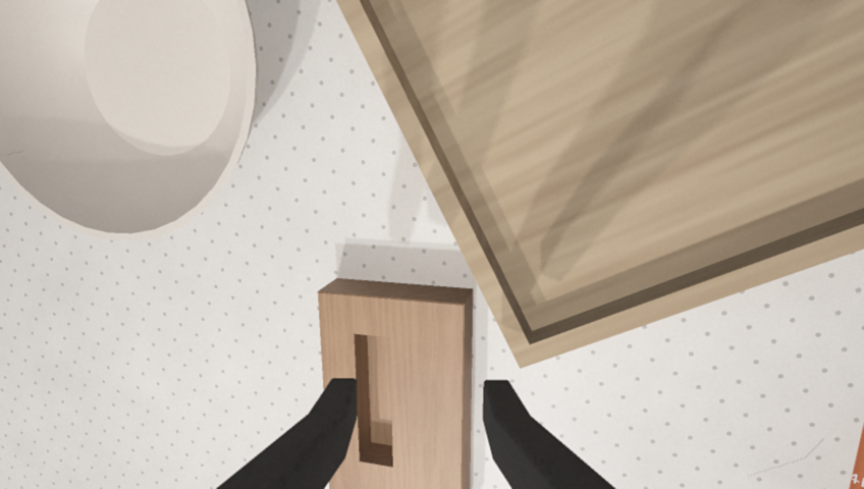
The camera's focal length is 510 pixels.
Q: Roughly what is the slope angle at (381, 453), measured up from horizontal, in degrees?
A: 90°.
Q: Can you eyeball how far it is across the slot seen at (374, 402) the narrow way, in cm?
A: 1.5 cm.
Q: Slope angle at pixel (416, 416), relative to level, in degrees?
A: 0°.
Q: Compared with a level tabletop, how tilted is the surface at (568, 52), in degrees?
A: 0°.
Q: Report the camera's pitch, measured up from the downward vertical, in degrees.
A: 20°.
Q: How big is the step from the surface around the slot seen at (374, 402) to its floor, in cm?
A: 1.3 cm.
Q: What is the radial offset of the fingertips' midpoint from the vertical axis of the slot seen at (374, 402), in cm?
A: 3.5 cm.
